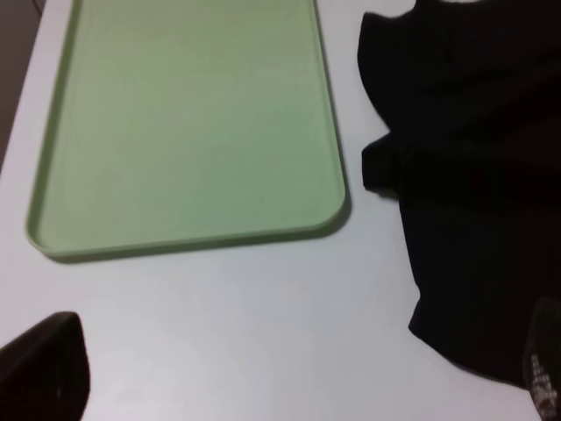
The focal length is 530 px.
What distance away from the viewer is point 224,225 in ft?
1.461

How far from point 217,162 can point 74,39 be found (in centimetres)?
24.1

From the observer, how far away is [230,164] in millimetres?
480

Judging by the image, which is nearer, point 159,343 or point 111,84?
point 159,343

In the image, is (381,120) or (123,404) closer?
(123,404)

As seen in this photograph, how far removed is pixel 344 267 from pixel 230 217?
105 millimetres

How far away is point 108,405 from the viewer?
37.7 centimetres

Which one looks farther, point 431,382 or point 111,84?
point 111,84

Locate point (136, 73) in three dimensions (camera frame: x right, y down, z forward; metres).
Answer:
(-0.147, -0.138, 0.550)

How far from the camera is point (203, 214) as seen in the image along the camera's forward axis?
45.3cm

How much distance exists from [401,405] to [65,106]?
41.0 centimetres

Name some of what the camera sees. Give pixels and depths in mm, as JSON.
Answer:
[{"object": "tray", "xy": [185, 124], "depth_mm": 508}, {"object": "shirt", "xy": [473, 175], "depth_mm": 415}]

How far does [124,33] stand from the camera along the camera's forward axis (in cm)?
58.5

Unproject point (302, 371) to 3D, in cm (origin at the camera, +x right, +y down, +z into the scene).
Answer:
(1.6, 11.6, 38.0)

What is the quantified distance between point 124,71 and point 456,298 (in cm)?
38.8

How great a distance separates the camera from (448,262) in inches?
16.15

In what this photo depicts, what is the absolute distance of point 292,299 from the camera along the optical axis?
409mm

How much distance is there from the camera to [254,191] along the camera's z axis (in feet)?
1.516
